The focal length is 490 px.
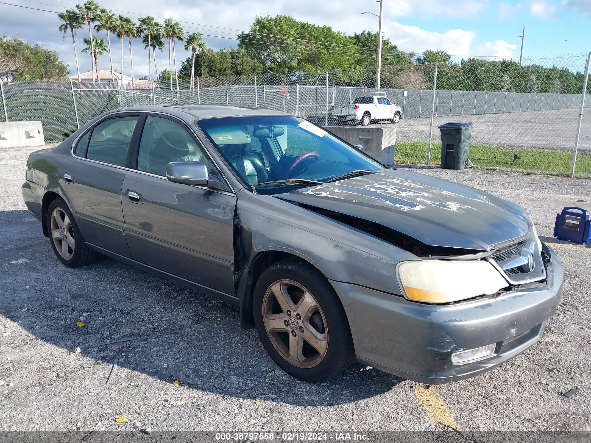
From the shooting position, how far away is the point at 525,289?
2715mm

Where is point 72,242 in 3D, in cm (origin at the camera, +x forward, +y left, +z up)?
(485, 221, -21)

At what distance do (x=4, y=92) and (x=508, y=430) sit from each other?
20874mm

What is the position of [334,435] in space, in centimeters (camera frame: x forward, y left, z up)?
(252, -20, -110)

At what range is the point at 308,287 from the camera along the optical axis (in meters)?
2.79

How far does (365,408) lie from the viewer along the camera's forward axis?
273 centimetres

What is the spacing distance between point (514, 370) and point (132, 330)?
269 cm

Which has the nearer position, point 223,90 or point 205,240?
point 205,240

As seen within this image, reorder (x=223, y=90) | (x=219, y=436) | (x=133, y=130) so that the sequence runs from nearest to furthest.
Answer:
(x=219, y=436), (x=133, y=130), (x=223, y=90)

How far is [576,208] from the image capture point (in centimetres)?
568

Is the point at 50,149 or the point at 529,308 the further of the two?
the point at 50,149

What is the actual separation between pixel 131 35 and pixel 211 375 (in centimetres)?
6535

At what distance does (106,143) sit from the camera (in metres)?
4.44

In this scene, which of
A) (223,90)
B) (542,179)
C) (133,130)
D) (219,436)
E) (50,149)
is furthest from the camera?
(223,90)

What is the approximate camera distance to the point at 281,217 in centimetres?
300

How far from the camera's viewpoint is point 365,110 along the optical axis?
25.8 m

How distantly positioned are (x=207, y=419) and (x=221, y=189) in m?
1.46

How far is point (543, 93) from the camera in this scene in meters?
23.5

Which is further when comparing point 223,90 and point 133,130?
point 223,90

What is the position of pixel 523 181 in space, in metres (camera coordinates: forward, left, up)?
(10.21, -4.78, 0.85)

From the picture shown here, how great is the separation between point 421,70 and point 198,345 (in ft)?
120

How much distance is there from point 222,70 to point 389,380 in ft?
197

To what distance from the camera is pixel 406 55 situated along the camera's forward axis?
47.8m
